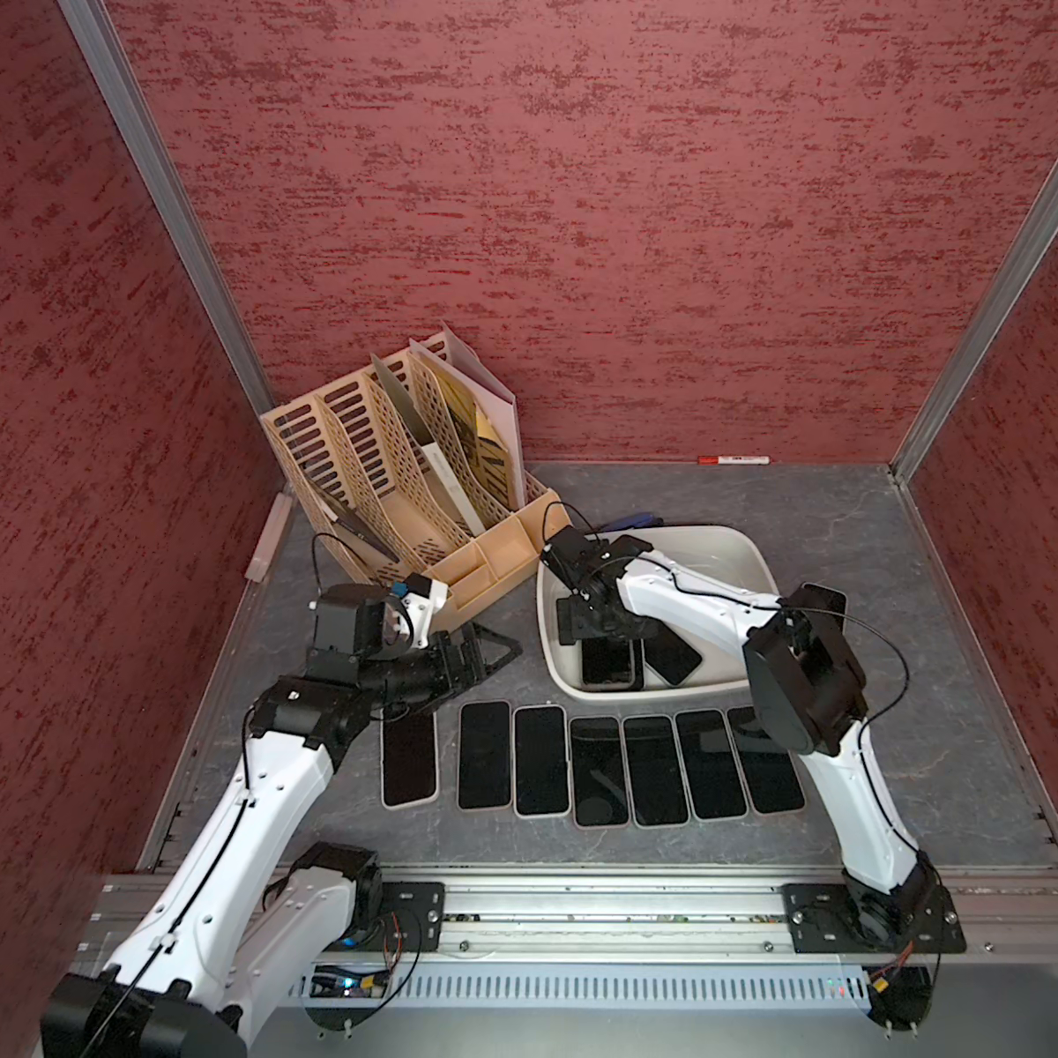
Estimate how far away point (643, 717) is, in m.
0.915
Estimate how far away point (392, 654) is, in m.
0.665
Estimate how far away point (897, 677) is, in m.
0.960
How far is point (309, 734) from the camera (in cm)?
52.7
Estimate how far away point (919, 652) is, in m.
0.999
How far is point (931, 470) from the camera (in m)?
1.190
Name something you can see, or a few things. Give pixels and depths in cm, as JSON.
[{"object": "dark phone under stack", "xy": [617, 661], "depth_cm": 94.1}, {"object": "black phone without case", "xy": [666, 657], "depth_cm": 97.1}, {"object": "phone in grey case", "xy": [705, 771], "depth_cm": 84.5}, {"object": "phone in pale blue case", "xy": [654, 773], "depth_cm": 85.5}, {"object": "gold patterned folder", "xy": [490, 400], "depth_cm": 90.2}, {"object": "black notebook in organizer", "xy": [350, 517], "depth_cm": 112.4}]
